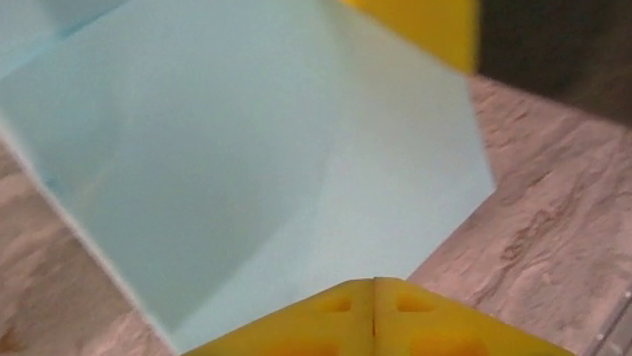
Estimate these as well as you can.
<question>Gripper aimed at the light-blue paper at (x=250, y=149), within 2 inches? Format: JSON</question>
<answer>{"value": true}</answer>
